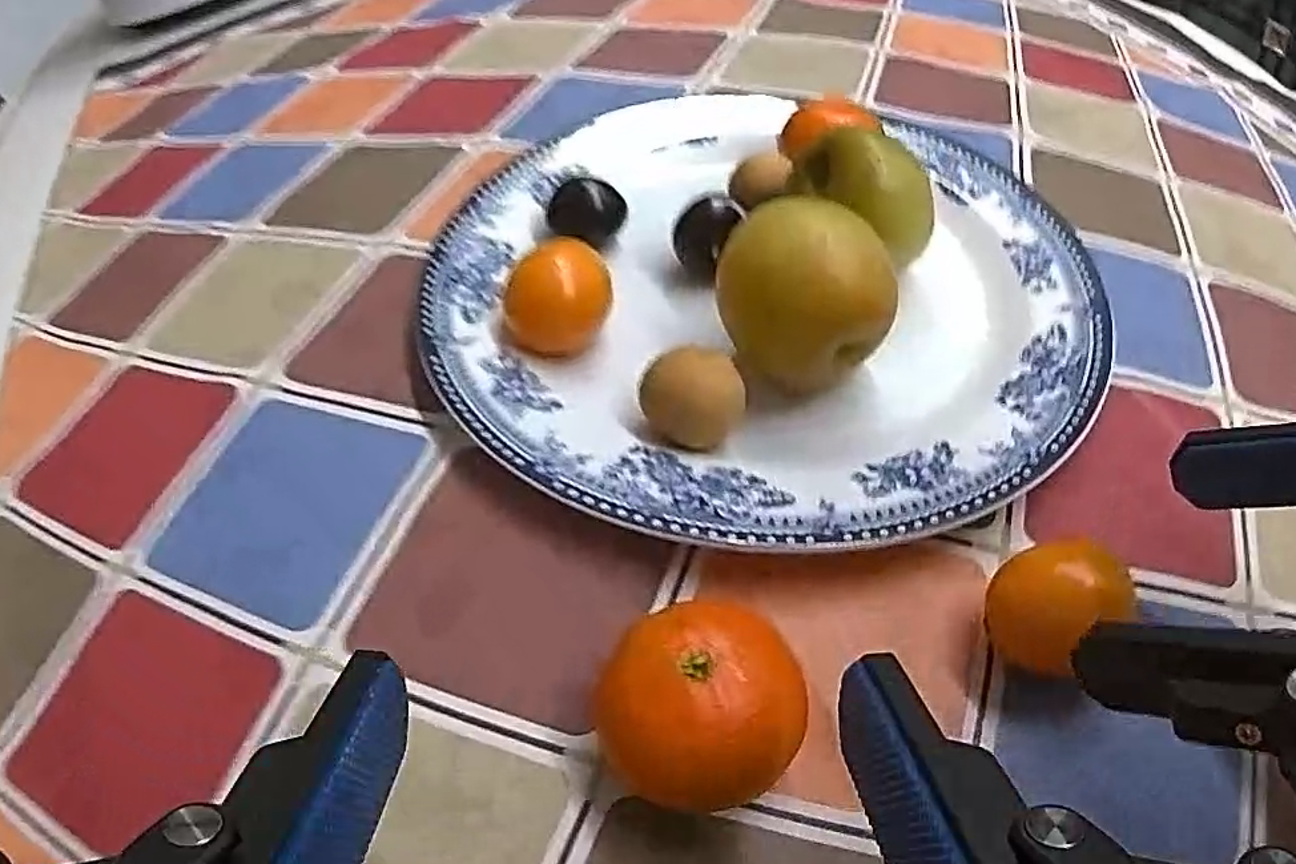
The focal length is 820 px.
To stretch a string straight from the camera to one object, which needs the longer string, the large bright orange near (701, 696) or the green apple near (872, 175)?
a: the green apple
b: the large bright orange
a: the green apple
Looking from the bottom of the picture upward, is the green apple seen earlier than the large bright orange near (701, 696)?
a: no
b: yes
a: no
